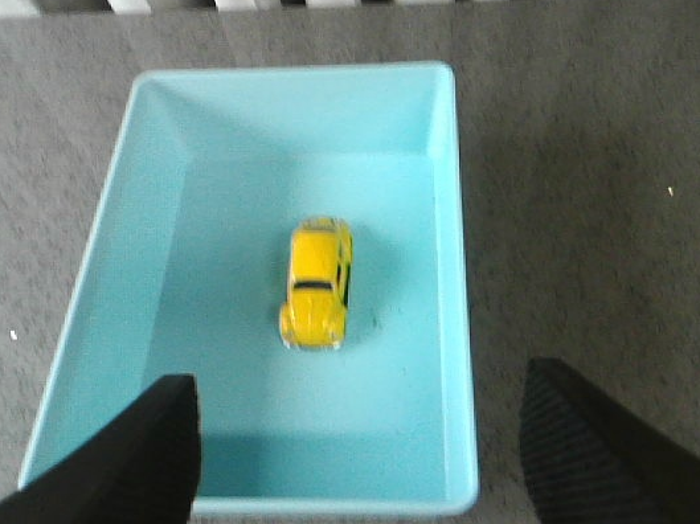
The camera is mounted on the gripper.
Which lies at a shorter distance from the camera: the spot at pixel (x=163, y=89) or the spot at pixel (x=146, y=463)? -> The spot at pixel (x=146, y=463).
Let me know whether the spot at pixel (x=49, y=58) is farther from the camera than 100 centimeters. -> No.
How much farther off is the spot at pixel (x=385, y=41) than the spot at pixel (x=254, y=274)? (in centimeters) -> Approximately 11.0 centimeters.
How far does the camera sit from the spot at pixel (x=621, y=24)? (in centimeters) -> Approximately 62.2 centimeters.
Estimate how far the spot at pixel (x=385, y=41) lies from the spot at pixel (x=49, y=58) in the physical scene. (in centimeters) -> Approximately 34.0 centimeters.
